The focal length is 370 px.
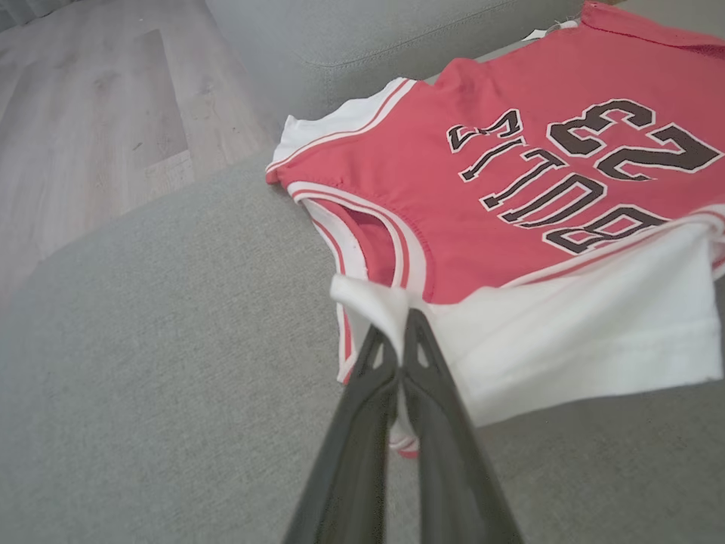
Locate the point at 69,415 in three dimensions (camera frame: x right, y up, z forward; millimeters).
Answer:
(-180, -88, 233)

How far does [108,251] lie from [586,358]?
36.2 centimetres

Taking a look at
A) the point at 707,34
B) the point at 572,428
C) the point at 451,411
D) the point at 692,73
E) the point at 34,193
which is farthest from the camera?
the point at 34,193

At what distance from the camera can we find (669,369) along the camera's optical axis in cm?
9.4

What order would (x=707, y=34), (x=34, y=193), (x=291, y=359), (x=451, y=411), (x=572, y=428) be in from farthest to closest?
1. (x=34, y=193)
2. (x=707, y=34)
3. (x=291, y=359)
4. (x=572, y=428)
5. (x=451, y=411)

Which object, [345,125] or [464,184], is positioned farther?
[345,125]

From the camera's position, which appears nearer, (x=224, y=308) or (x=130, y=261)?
(x=224, y=308)

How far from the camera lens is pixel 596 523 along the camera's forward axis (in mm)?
138

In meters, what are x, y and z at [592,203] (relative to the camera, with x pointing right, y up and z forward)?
(0.140, 0.042, 0.213)

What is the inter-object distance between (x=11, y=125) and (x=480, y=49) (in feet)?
6.224

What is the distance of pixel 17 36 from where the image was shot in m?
2.506

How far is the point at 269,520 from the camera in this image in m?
0.166

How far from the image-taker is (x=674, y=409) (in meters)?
0.152

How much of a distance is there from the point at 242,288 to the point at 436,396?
0.204m

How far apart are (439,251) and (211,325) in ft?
0.493

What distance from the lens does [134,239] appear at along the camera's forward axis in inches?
12.84

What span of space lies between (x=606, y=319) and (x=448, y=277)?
0.348 feet

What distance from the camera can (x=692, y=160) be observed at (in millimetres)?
218

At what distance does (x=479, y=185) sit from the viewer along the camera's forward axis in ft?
0.807

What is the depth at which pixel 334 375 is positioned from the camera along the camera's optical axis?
0.650 ft

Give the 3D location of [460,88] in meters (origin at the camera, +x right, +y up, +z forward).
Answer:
(0.082, 0.154, 0.306)

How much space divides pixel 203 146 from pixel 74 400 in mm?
1031

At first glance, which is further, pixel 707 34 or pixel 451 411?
pixel 707 34
